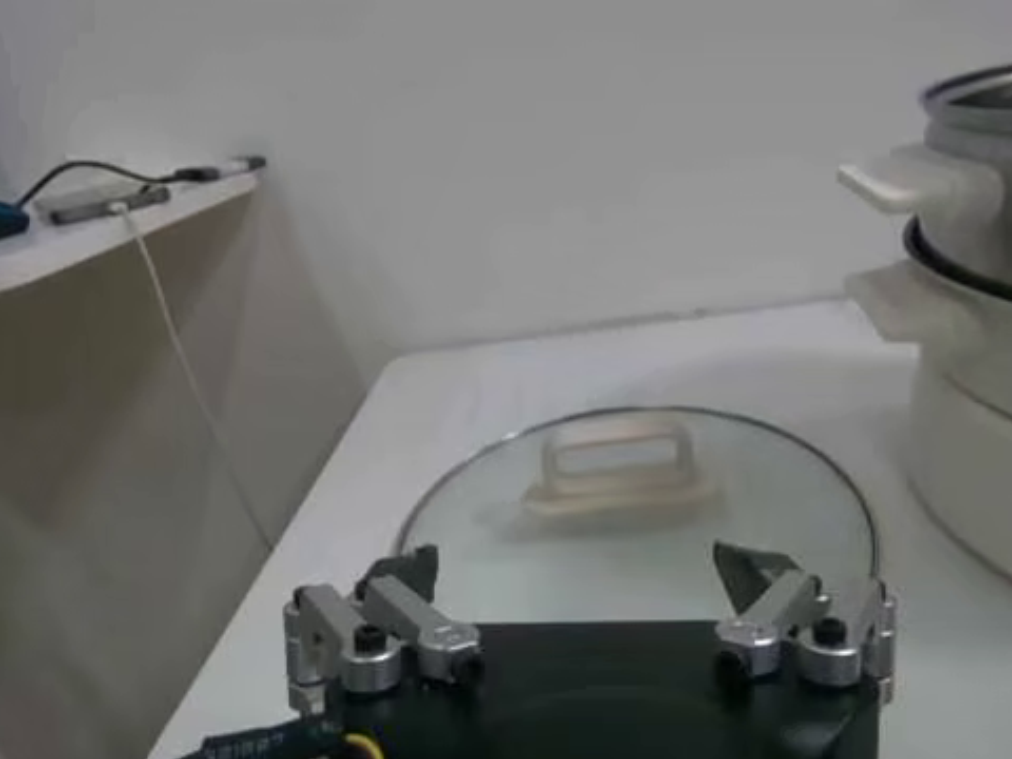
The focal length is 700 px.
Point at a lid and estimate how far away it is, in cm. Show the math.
Pixel: (574, 523)
Edges: (409, 518), (864, 510)
Size in pixels = sqrt((864 - 409)^2 + (518 - 510)^2) = 455 px
Real size: about 28.5 cm
Depth = focal length * real size / size in pixels = 700 * 28.5 / 455 = 43.8 cm
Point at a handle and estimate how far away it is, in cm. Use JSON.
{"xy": [922, 182], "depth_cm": 29.2}
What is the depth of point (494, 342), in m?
0.747
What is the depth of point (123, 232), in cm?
49.2
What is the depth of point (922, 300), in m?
0.324
